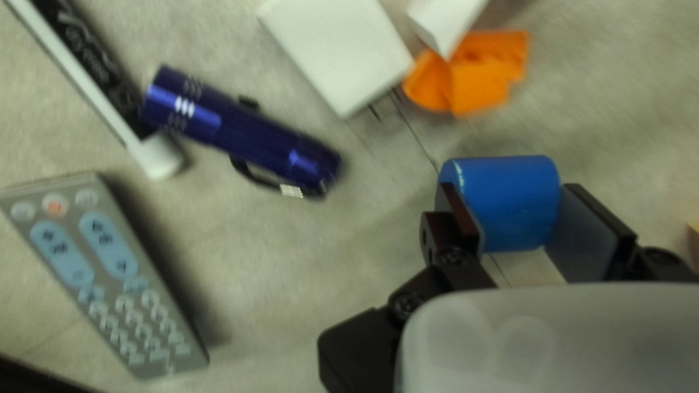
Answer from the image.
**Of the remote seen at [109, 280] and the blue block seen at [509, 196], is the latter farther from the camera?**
no

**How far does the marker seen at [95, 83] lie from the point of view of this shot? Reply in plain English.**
Close to 15.0 cm.

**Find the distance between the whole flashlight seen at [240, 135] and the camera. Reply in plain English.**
I'd estimate 16.5 cm.

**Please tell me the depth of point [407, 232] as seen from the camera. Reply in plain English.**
Looks like 24.5 cm.

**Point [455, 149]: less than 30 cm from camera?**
yes

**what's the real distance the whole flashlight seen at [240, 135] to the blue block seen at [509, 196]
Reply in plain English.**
Around 11.1 cm.

